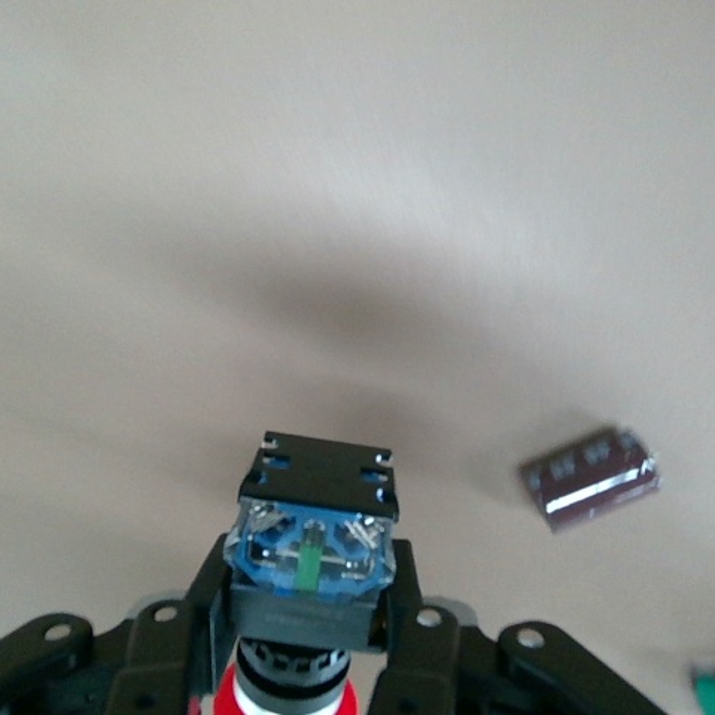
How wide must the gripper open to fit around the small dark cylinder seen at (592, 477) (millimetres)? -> Around 34 millimetres.
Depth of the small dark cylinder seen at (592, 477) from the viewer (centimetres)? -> Around 24.9 centimetres.
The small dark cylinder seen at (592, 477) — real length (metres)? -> Around 0.053 metres.
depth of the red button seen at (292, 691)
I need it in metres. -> Around 0.138 metres.
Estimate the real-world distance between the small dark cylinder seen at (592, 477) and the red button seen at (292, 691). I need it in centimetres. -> Around 16.4 centimetres.
